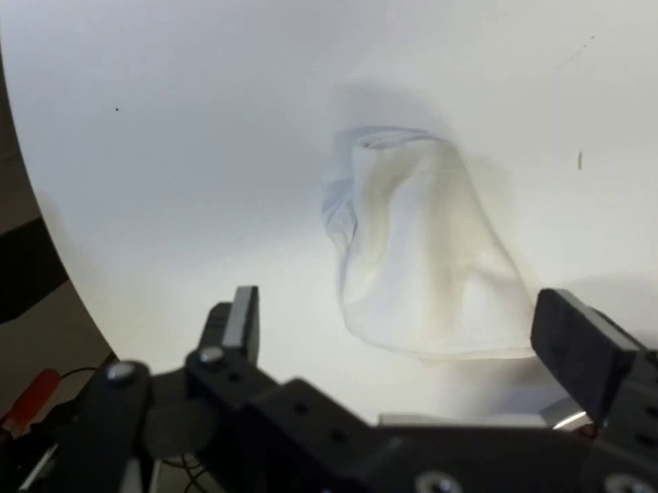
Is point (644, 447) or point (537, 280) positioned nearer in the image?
point (644, 447)

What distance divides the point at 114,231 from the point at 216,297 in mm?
93

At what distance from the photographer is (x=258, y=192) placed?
0.370m

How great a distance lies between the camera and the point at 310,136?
1.184ft

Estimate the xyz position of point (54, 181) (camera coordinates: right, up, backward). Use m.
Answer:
(-0.203, 0.048, -0.360)

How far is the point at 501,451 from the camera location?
0.302 ft

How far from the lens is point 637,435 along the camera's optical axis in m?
0.090

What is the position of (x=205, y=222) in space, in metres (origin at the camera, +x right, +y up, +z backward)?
(-0.094, 0.018, -0.375)

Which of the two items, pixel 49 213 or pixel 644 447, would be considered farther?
pixel 49 213

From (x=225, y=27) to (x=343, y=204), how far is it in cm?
14.8

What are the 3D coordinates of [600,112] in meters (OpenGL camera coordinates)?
(0.191, 0.094, -0.366)

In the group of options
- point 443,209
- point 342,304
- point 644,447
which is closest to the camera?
point 644,447

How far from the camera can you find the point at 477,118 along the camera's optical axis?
363mm

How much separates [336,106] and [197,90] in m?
0.099

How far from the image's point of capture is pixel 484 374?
1.383 ft

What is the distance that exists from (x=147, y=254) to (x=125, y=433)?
312mm

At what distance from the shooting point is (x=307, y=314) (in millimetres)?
399

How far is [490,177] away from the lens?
1.231 feet

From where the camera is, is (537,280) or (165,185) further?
(537,280)

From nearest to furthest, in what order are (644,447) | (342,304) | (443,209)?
(644,447)
(443,209)
(342,304)

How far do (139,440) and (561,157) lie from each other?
0.363m

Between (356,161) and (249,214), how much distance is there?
3.56 inches

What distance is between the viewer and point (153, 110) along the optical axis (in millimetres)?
351
